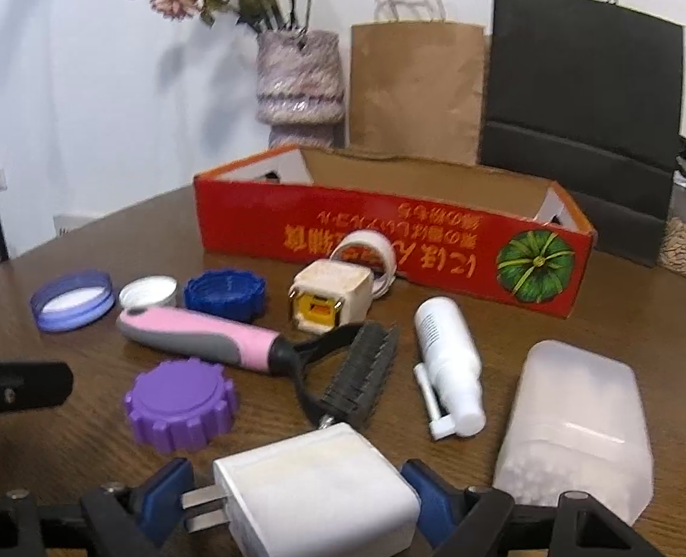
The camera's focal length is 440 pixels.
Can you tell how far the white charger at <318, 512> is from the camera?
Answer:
10.4 centimeters
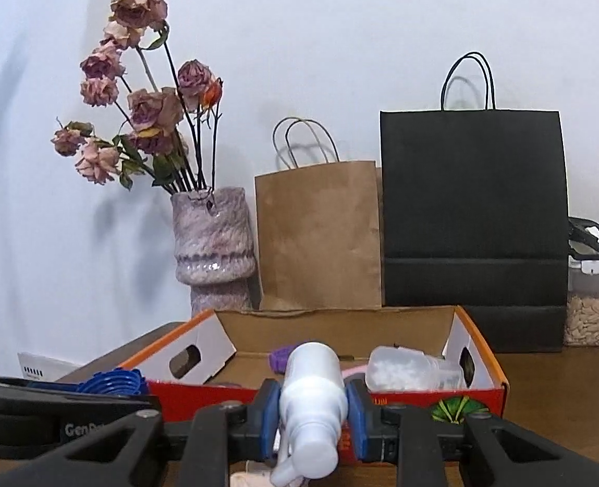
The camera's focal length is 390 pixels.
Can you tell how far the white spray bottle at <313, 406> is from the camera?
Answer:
11.5 centimeters
